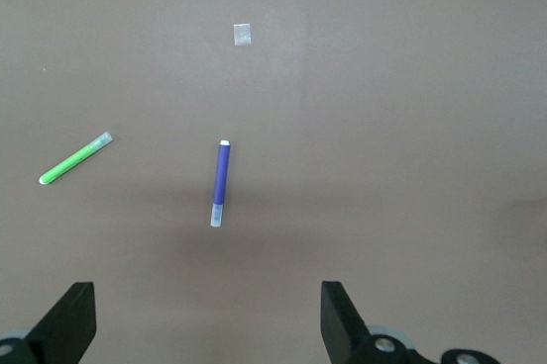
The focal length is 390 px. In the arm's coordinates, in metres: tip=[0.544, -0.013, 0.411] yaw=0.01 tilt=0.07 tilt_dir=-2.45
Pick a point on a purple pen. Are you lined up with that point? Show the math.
Purple pen: pixel (224, 146)
Going straight down, the gripper lands at: (241, 150)
Error right in the image ≈ -0.025 m
Error up in the image ≈ 0.006 m
Image right, in the arm's axes = (cos(yaw), sin(yaw)) = (cos(0.01), sin(0.01)) = (1.000, 0.010)
Image up, in the arm's axes = (-sin(yaw), cos(yaw)) = (-0.010, 1.000)
Move = error right × image right + error up × image up = -0.025 × (1.000, 0.010) + 0.006 × (-0.010, 1.000) = (-0.025, 0.006) m
Target = tip + move = (0.544, -0.013) + (-0.025, 0.006) = (0.519, -0.007) m
Length of the move = √((-0.025)² + 0.006²) = 0.026 m
Lined up (within 0.02 m)? 0.026 ≥ 0.02, so no
